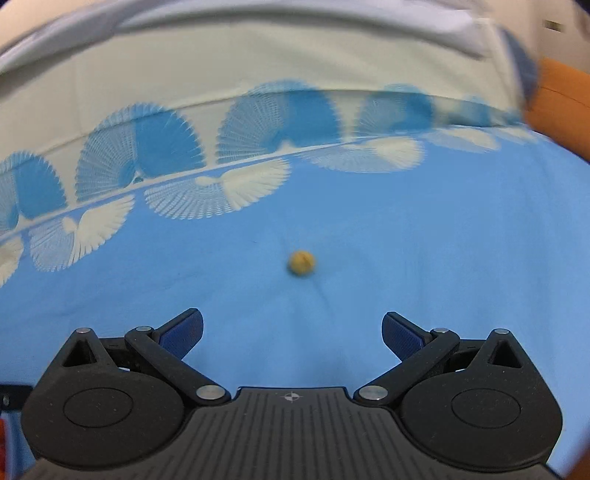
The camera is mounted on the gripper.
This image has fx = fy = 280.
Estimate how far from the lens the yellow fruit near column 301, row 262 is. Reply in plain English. About 28.6 centimetres from the camera.
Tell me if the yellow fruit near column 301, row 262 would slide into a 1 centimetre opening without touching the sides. No
